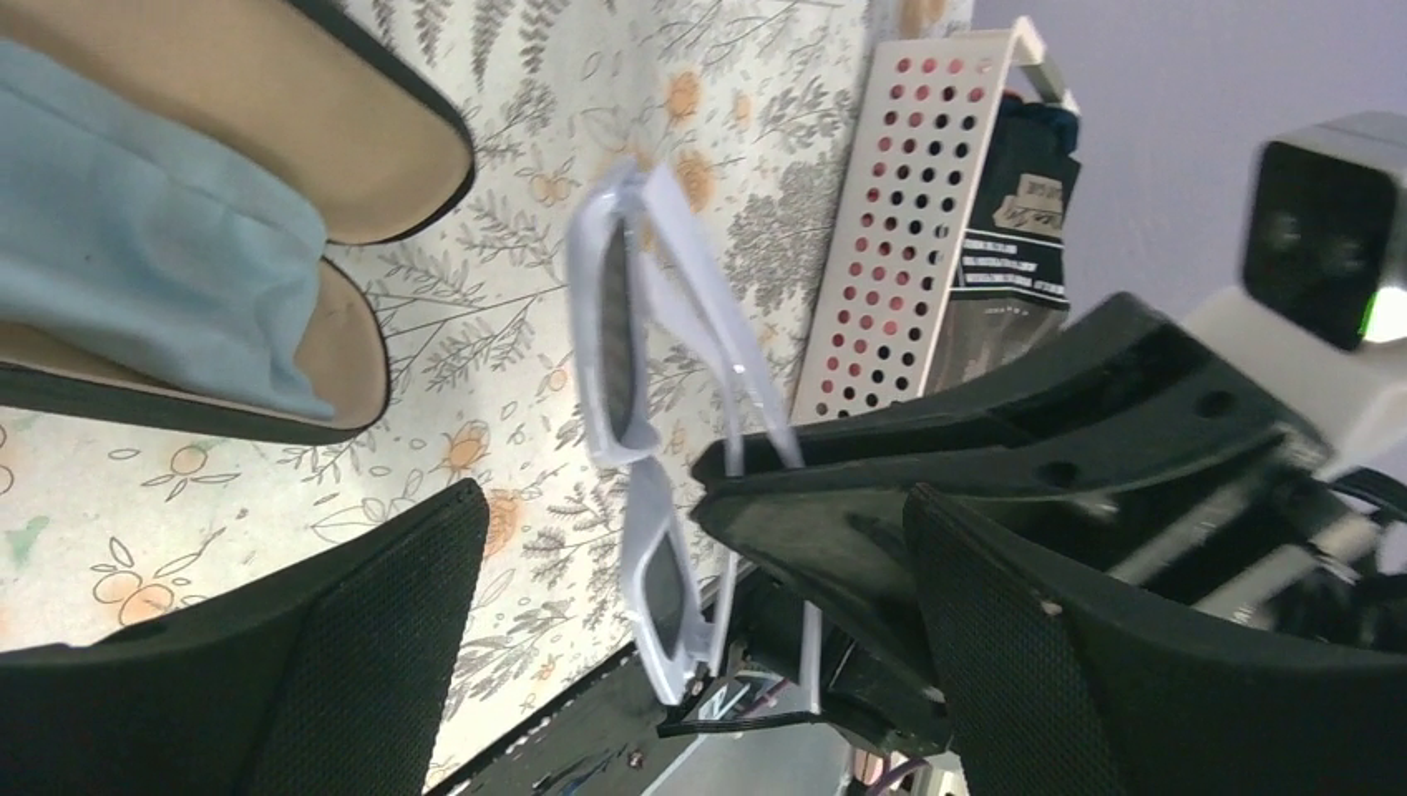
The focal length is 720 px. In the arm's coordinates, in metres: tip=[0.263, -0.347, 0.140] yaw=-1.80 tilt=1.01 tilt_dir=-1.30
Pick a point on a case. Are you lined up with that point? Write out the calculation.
Case: pixel (261, 70)
Going straight down, the gripper lands at: (633, 469)
Gap right in the image ≈ -0.018 m
Gap up in the image ≈ 0.080 m
Image right, in the arm's axes = (cos(yaw), sin(yaw)) = (cos(-1.80), sin(-1.80)) = (-0.227, -0.974)
Image up, in the arm's axes = (-sin(yaw), cos(yaw)) = (0.974, -0.227)
Move = gap right × image right + gap up × image up = -0.018 × (-0.227, -0.974) + 0.080 × (0.974, -0.227) = (0.082, -0.001) m
New position = tip + move = (0.263, -0.347) + (0.082, -0.001) = (0.345, -0.348) m
Length of the move = √(0.082² + (-0.001)²) = 0.082 m
Lined up (within 0.02 m)? 0.082 ≥ 0.02, so no
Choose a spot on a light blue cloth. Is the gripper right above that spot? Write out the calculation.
Light blue cloth: pixel (163, 241)
Going straight down, the gripper lands at: (633, 469)
Gap right in the image ≈ -0.045 m
Gap up in the image ≈ 0.046 m
Image right, in the arm's axes = (cos(yaw), sin(yaw)) = (cos(-1.80), sin(-1.80)) = (-0.227, -0.974)
Image up, in the arm's axes = (-sin(yaw), cos(yaw)) = (0.974, -0.227)
Move = gap right × image right + gap up × image up = -0.045 × (-0.227, -0.974) + 0.046 × (0.974, -0.227) = (0.055, 0.033) m
New position = tip + move = (0.263, -0.347) + (0.055, 0.033) = (0.318, -0.314) m
Length of the move = √(0.055² + 0.033²) = 0.064 m
Lined up (within 0.02 m)? 0.064 ≥ 0.02, so no
